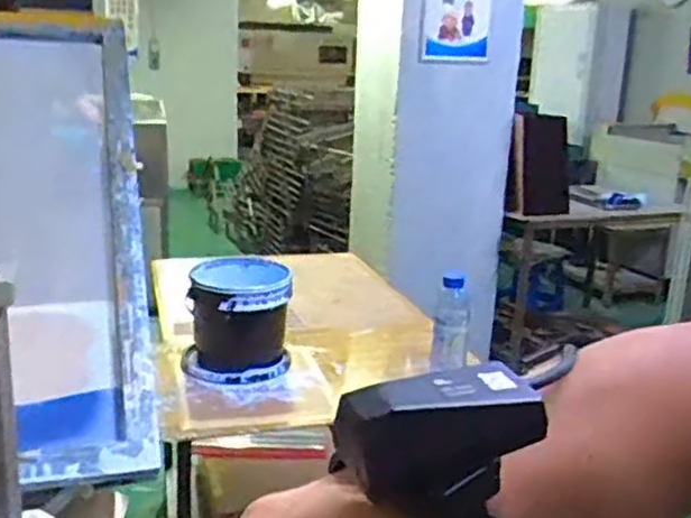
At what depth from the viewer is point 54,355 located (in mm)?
1665

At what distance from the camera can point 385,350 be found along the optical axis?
5.336 ft

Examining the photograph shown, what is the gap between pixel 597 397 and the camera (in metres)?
0.292

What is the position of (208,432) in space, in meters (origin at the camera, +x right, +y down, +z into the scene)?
(-0.231, 0.291, 1.222)

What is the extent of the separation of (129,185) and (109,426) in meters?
0.428

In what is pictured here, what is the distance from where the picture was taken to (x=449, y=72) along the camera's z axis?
2642mm

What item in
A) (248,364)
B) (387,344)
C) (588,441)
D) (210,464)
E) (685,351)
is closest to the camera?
(588,441)

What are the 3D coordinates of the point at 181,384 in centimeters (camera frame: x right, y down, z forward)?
(-30.8, 23.5, 136.4)

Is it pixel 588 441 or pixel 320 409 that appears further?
pixel 320 409

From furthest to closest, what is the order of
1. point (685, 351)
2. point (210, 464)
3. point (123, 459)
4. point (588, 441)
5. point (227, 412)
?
point (210, 464)
point (227, 412)
point (123, 459)
point (685, 351)
point (588, 441)

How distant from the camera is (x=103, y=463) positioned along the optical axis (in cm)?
99.5

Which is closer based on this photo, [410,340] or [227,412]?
[227,412]

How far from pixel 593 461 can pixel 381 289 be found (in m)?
1.677

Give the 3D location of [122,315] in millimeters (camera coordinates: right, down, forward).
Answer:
(-344, 88, 1121)

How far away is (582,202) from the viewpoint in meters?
2.820

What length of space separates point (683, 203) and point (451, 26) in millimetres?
1038

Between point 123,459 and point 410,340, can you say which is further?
point 410,340

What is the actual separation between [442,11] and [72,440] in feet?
6.984

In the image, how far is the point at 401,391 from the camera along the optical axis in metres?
0.252

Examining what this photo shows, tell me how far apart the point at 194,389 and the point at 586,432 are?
3.717 ft

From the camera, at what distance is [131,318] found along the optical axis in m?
1.110

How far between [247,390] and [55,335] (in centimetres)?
58.8

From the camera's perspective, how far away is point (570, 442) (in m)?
0.288
